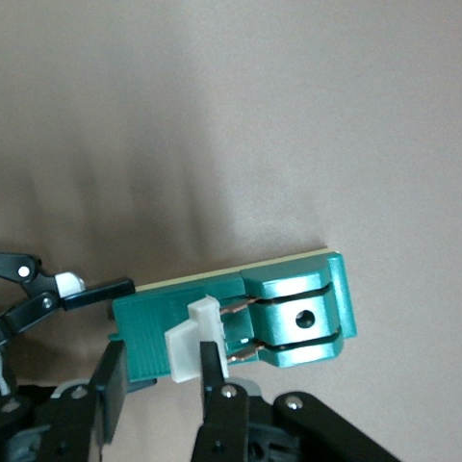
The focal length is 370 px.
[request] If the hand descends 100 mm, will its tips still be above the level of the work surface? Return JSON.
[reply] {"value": false}
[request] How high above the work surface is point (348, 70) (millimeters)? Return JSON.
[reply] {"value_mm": 0}
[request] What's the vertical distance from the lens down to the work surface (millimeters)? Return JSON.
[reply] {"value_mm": 213}
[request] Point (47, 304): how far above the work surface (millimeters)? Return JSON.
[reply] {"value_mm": 37}
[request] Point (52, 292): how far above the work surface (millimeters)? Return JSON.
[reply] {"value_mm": 33}
